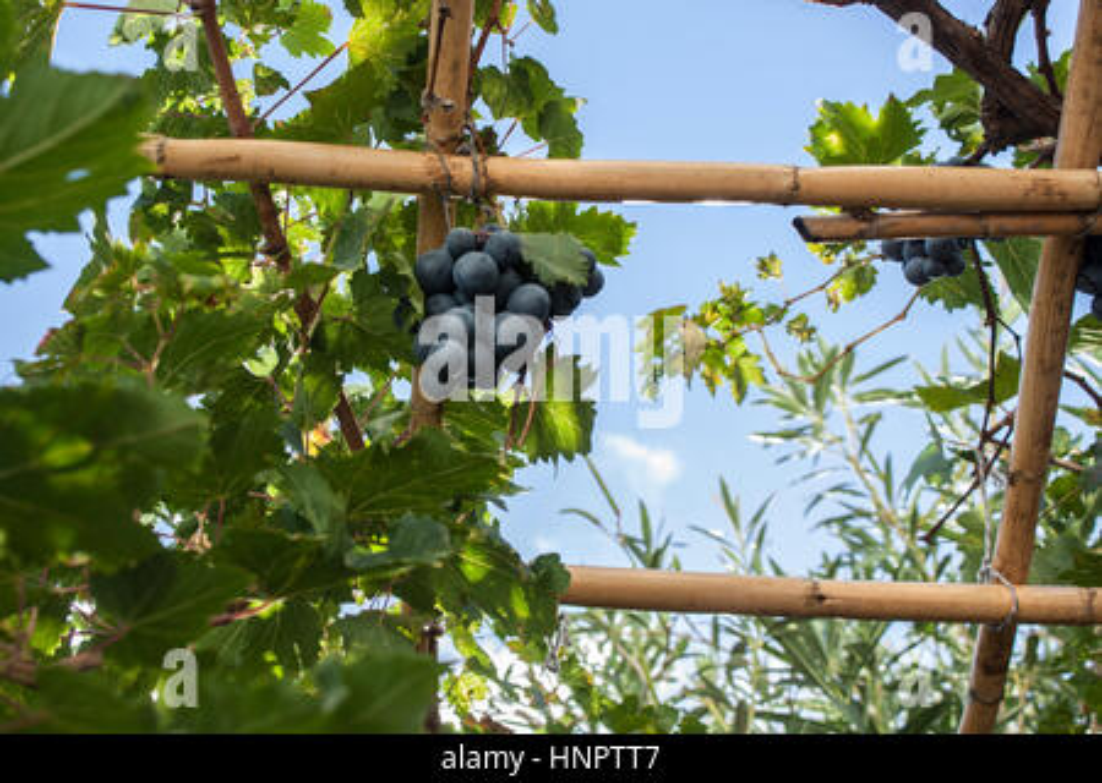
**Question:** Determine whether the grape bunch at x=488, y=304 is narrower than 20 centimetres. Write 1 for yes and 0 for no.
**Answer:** 1

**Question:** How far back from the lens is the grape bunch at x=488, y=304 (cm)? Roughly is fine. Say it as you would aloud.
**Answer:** one hundred sixteen centimetres

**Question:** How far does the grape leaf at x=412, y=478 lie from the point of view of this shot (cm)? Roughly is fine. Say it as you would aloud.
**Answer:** one hundred one centimetres

